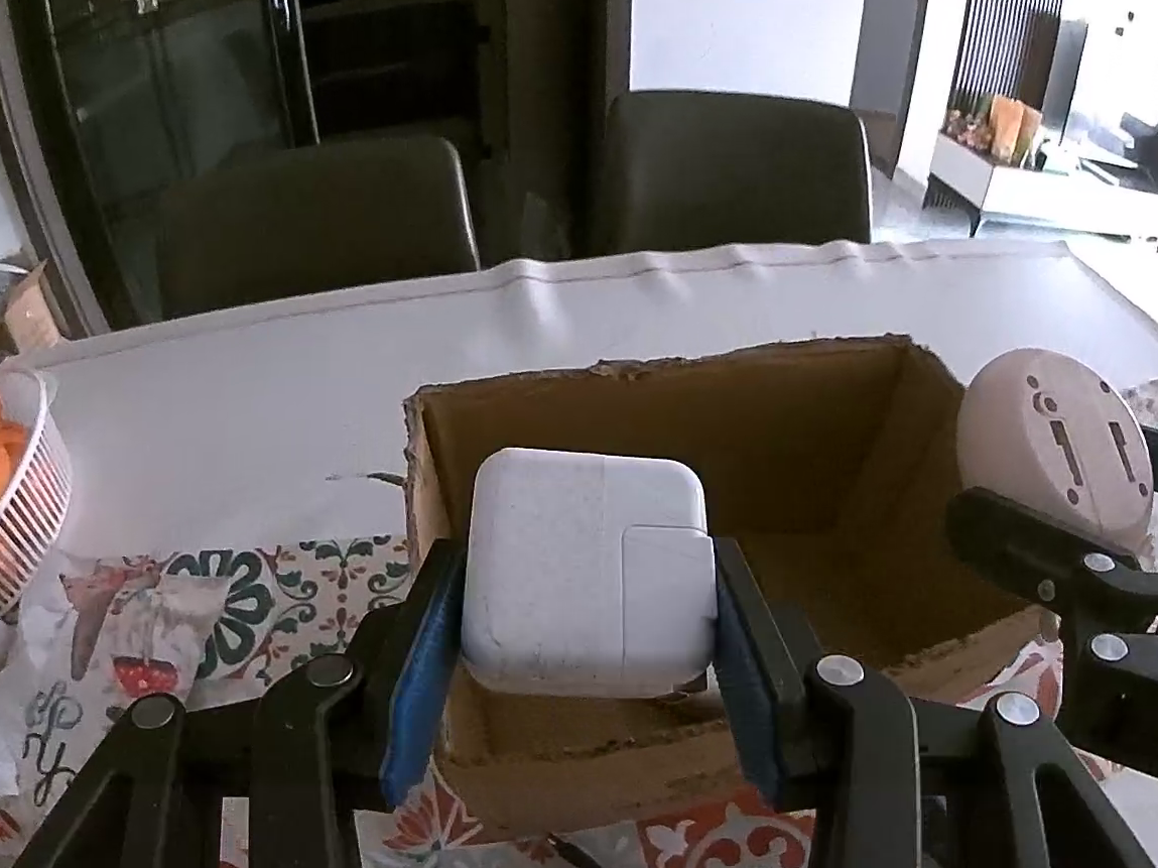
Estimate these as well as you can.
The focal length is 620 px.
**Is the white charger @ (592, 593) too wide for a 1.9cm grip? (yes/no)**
yes

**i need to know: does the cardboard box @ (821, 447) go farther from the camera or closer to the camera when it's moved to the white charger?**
closer

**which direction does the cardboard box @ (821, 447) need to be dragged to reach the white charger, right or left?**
left

